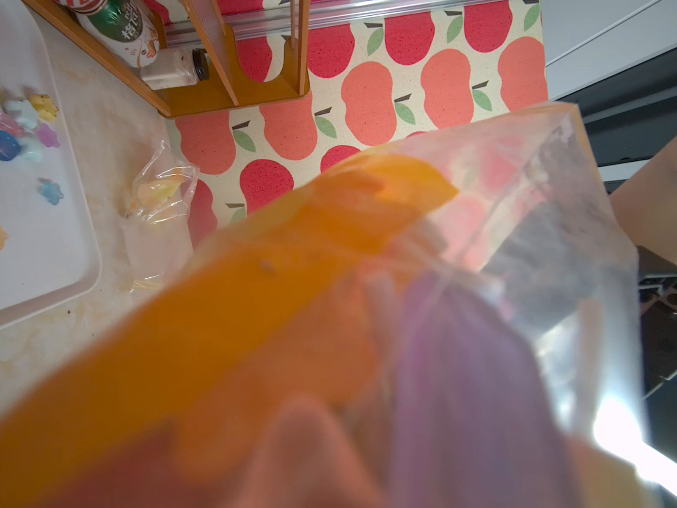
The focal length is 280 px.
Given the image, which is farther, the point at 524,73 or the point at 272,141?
the point at 524,73

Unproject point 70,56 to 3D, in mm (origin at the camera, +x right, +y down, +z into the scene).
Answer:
(-323, -223, 311)

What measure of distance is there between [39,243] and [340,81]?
656 millimetres

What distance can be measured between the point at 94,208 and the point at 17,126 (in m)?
0.110

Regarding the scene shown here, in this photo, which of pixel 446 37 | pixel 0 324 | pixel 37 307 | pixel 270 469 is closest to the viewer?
pixel 270 469

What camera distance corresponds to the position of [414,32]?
2.302 ft

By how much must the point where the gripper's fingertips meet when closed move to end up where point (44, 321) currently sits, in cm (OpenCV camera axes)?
(-25.2, 0.7, 13.4)

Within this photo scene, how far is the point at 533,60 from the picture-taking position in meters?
0.758

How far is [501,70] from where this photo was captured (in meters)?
0.748

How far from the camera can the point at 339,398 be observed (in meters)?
0.141

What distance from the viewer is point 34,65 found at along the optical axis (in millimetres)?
251

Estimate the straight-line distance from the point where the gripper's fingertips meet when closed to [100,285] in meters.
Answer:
0.340

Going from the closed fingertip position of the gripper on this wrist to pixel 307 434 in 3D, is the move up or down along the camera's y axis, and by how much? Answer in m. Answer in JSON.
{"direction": "down", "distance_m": 0.027}

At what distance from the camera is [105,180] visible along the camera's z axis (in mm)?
343

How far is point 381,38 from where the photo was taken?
2.266ft

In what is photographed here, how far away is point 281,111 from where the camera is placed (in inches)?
26.55

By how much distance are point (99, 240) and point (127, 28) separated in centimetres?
24.1

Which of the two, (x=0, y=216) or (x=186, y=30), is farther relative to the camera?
(x=186, y=30)

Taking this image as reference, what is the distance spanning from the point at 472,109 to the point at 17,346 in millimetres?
904

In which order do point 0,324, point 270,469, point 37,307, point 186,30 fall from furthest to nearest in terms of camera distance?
point 186,30 > point 37,307 > point 0,324 > point 270,469

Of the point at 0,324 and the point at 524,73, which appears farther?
the point at 524,73

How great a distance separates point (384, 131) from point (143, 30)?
1.721 ft

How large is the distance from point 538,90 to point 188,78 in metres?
0.832

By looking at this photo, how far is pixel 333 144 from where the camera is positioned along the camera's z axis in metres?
0.704

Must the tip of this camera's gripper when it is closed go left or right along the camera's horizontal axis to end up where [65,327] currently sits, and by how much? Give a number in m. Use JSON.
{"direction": "left", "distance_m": 0.253}

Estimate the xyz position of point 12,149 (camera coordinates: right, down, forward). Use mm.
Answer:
(-275, -83, 214)

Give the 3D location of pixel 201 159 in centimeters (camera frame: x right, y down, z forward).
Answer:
(-33.4, -21.3, 65.7)
